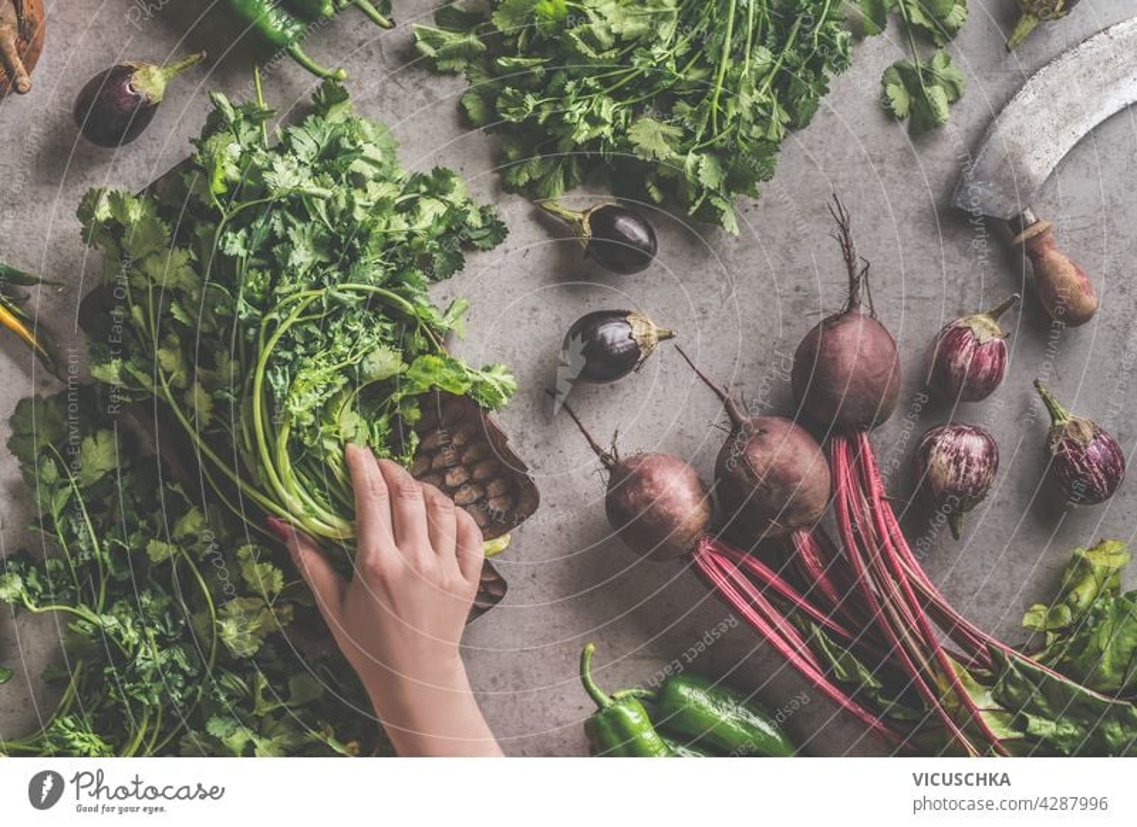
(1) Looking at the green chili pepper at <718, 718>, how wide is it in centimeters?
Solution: 3.7 cm
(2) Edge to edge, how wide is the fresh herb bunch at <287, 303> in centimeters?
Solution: 23.4 cm
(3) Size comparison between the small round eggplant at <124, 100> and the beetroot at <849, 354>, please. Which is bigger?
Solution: the beetroot
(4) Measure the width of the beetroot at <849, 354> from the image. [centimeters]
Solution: 6.0 cm
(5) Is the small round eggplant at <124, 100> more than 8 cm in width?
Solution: no
